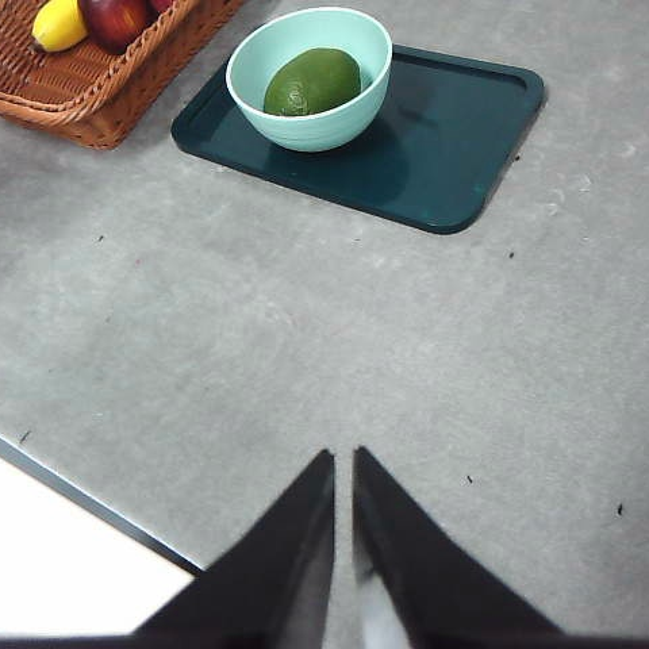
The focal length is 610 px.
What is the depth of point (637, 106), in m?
0.445
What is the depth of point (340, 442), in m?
0.351
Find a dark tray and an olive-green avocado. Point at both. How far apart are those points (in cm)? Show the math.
Dark tray: at (438, 149), depth: about 45.1 cm
Olive-green avocado: at (311, 81), depth: about 43.2 cm
Gap across the image: about 10.2 cm
Depth gap = 45.1 - 43.2 = 1.9 cm
Straight-line distance = sqrt(gap across the image^2 + depth gap^2) = sqrt(10.2^2 + 1.9^2) = 10.4 cm
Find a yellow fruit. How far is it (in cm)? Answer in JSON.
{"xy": [58, 23], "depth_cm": 55.0}
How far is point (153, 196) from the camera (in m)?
0.479
